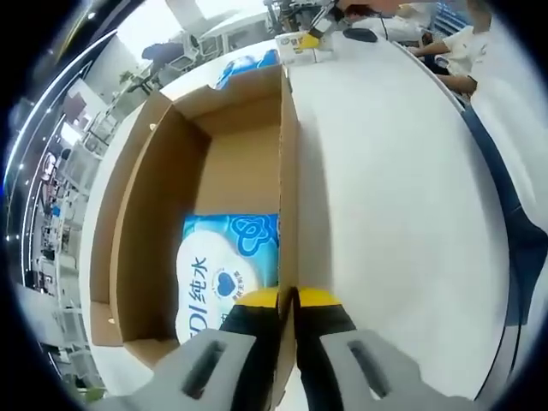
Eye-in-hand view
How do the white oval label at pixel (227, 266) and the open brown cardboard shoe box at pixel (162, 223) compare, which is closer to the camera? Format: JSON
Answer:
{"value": "white oval label"}
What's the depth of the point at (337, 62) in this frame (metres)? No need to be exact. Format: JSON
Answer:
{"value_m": 0.26}
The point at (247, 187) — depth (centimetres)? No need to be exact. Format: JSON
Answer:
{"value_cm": 20}
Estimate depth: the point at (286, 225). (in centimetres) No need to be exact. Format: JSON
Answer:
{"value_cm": 11}
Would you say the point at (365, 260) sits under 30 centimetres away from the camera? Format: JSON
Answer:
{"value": true}
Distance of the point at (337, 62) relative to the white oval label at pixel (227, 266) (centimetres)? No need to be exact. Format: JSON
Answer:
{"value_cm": 39}
